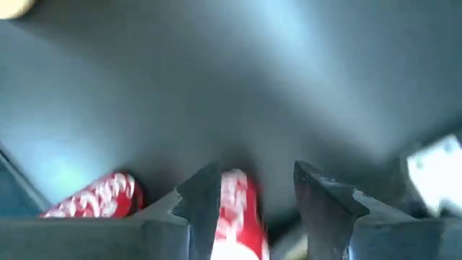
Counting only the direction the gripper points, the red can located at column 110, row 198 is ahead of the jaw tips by 3.8 in.
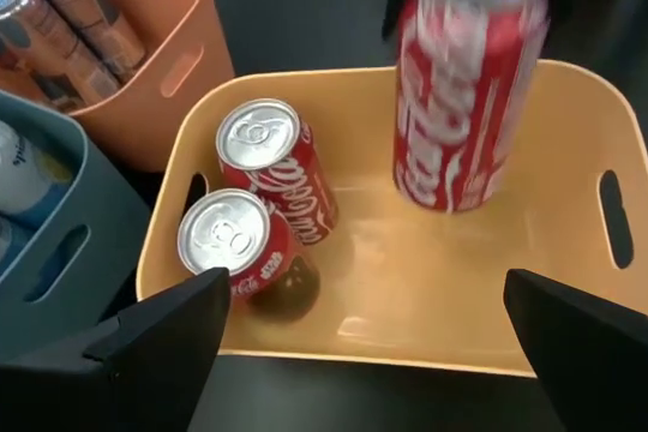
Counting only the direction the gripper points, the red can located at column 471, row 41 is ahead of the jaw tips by 2.6 in.
